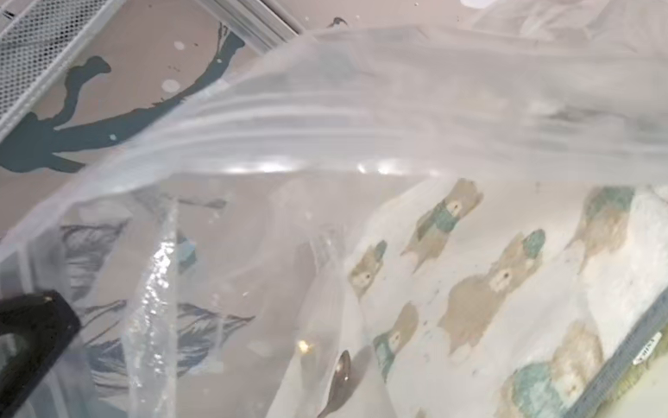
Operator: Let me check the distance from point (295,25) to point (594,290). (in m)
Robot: 0.667 metres
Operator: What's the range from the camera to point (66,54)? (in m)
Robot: 0.696 metres
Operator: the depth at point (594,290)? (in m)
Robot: 0.275 metres
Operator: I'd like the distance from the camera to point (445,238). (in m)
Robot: 0.457 metres
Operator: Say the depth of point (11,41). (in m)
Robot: 0.680 metres
